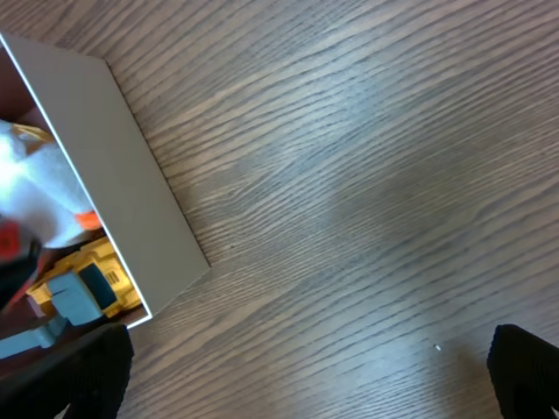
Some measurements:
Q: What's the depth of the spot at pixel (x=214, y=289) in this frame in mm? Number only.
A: 329
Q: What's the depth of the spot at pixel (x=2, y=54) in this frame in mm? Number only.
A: 252
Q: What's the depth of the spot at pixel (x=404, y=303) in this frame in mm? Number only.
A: 292
